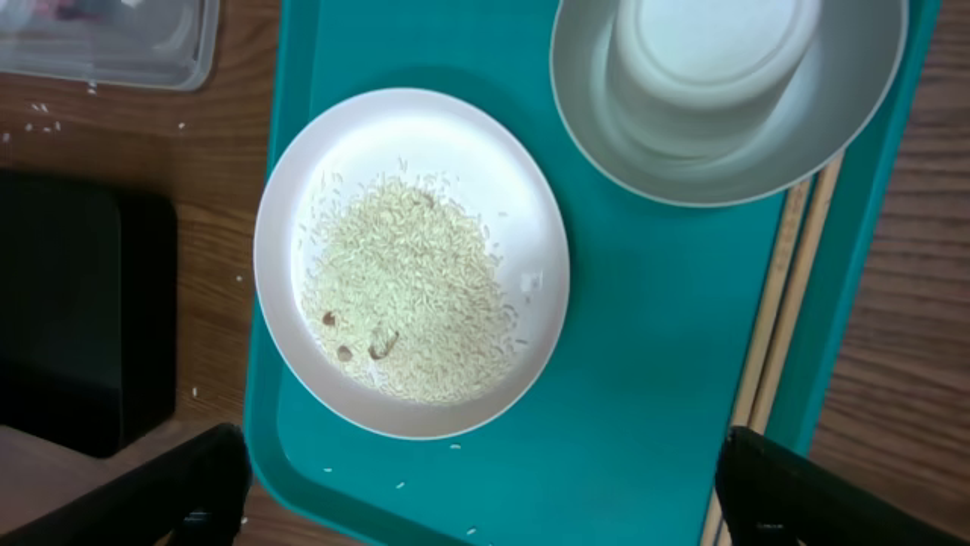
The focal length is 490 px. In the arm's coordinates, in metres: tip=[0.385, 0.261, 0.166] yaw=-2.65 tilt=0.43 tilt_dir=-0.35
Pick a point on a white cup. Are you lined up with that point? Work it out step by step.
White cup: at (705, 46)
Where the gripper would land: (577, 304)
Offset right in the picture: about 0.045 m
Offset up in the picture: about 0.097 m
Picture right, in the arm's axes = (cos(yaw), sin(yaw)) = (cos(-2.65), sin(-2.65)) = (-0.882, -0.472)
Picture up, in the arm's axes = (-sin(yaw), cos(yaw)) = (0.472, -0.882)
Move = offset right * picture right + offset up * picture up = 0.045 * (-0.882, -0.472) + 0.097 * (0.472, -0.882) = (0.006, -0.107) m
New position = tip + move = (0.385, 0.261) + (0.006, -0.107) = (0.391, 0.154) m
Length of the move = sqrt(0.006^2 + (-0.107)^2) = 0.107 m
Lined up (within 0.02 m)? 0.107 >= 0.02, so no
